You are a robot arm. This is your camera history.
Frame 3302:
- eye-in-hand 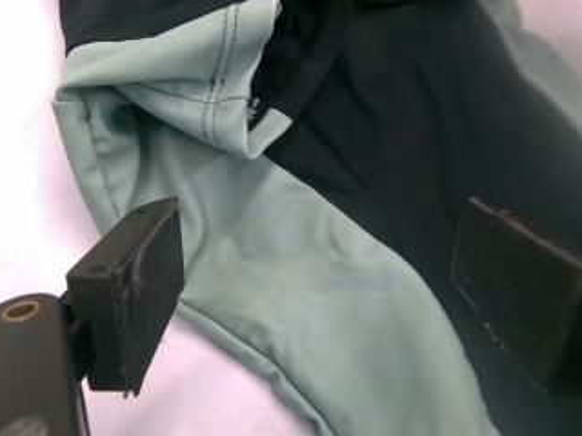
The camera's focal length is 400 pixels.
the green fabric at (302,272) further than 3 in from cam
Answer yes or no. Yes
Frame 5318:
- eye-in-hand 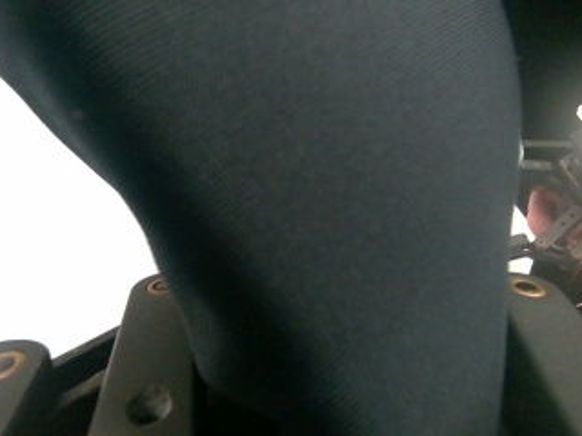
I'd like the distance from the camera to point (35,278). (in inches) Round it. 7 in
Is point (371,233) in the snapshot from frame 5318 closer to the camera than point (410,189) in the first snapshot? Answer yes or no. Yes
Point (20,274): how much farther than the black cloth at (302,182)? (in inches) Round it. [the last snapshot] 6 in
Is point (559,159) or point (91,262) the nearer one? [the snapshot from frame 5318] Point (91,262)
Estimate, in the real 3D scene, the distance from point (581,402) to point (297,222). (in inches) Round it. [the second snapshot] 2 in
